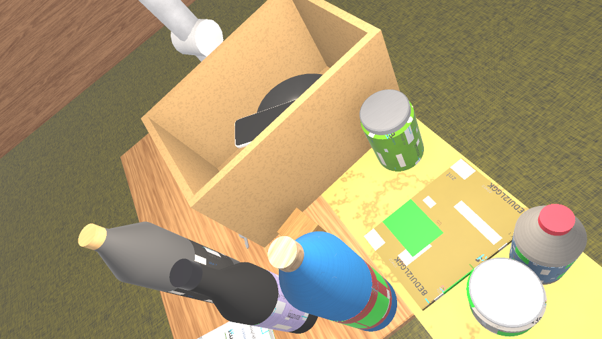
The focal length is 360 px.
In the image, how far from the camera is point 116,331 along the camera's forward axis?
73.53 inches

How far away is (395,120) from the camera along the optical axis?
1.777 feet

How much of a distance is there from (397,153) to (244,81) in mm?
351

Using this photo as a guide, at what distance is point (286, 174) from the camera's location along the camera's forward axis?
60.5 cm

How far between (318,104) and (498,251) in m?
0.342

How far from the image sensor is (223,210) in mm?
571

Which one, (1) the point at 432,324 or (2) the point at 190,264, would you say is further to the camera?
(1) the point at 432,324

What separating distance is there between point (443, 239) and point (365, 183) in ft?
0.565

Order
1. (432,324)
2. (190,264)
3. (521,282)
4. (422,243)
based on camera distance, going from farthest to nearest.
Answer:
1. (422,243)
2. (432,324)
3. (521,282)
4. (190,264)

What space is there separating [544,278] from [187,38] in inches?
29.81

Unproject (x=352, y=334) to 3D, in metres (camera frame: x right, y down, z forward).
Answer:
(0.081, 0.260, 0.568)

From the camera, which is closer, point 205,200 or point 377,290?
point 377,290

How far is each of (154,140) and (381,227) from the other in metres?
0.420

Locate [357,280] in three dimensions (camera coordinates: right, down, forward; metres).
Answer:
(0.060, 0.118, 0.385)

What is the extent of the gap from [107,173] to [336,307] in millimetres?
2551

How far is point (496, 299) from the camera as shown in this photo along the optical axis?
417 millimetres

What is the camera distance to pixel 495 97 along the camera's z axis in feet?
5.176

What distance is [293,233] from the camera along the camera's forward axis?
2.061 ft

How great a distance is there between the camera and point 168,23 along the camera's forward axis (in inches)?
28.82

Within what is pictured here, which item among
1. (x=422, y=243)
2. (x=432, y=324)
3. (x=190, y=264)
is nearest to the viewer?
(x=190, y=264)

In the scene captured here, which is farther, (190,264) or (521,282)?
(521,282)

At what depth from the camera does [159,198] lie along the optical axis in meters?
0.892

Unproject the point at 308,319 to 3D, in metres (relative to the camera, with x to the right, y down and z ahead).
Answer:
(0.011, 0.237, 0.573)
